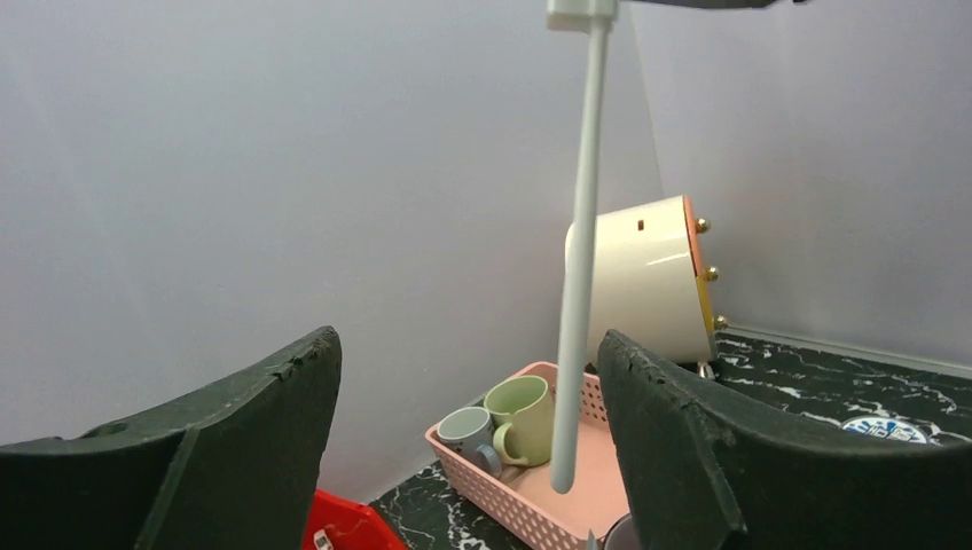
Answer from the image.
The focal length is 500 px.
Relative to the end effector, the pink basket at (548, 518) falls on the right.
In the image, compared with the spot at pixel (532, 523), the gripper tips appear higher.
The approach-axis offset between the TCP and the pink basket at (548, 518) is 0.03 meters.
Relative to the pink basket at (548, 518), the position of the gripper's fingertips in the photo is higher.
